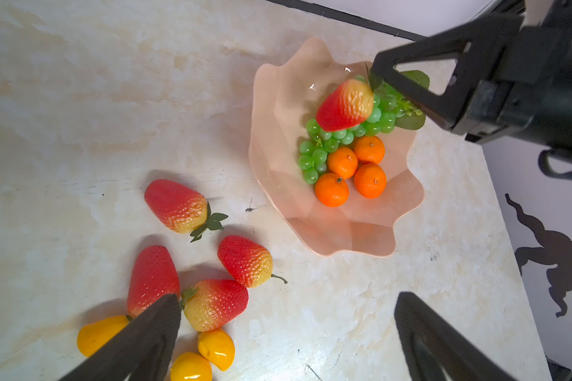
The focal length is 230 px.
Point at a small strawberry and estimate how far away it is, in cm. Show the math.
Position in the image: (214, 300)
Endpoints: (205, 280), (226, 323)
Size in pixels = √((226 − 205)² + (323 − 280)²) = 48 px
Physical size ≈ 4.2 cm
Distance = focal length × physical size / size in pixels = 230 × 4.2 / 48 = 20.1 cm
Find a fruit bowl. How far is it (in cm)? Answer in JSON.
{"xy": [354, 227], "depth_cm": 28.6}
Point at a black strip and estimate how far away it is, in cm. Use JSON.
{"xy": [273, 0], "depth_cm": 37.5}
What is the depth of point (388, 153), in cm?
34.0
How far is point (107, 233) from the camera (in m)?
0.207
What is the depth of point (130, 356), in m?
0.071
